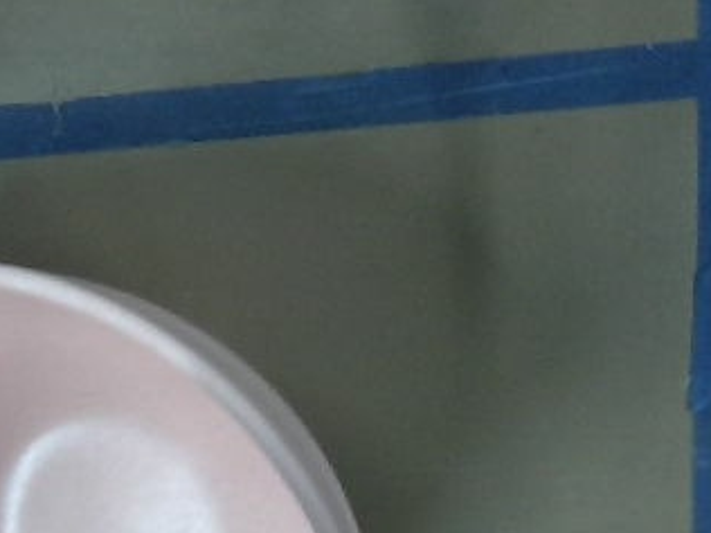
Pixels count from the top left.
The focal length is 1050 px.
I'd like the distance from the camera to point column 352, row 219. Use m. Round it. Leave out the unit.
0.19
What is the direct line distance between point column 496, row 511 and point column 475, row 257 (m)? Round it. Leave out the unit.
0.05
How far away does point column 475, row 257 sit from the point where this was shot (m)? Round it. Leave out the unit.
0.19
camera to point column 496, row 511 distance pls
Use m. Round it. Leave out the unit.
0.20
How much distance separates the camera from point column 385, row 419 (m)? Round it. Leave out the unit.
0.20
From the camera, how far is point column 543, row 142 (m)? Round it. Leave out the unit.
0.19
